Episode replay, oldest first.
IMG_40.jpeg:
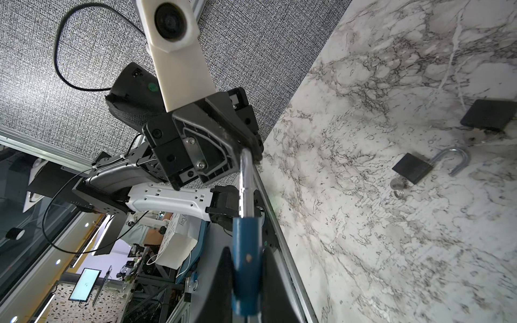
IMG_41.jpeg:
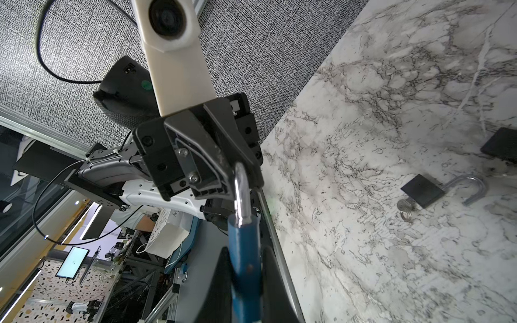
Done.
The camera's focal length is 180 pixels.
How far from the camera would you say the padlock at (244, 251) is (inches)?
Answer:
Approximately 2.9 inches
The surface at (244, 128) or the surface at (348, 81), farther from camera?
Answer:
The surface at (348, 81)
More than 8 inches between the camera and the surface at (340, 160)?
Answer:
Yes
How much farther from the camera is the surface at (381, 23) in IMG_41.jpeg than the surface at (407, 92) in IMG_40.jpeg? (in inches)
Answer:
5.7 inches
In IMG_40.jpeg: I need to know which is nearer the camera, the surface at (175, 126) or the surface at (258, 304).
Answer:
The surface at (258, 304)
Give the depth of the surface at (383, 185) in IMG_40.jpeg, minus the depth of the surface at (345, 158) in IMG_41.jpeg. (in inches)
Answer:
-3.2 inches
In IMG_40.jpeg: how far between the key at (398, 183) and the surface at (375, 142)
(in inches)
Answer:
Approximately 3.2 inches
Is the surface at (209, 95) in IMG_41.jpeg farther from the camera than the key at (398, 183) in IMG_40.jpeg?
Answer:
No
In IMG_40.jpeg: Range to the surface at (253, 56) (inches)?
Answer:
Approximately 24.8 inches
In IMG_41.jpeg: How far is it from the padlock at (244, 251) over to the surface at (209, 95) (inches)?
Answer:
Approximately 4.6 inches
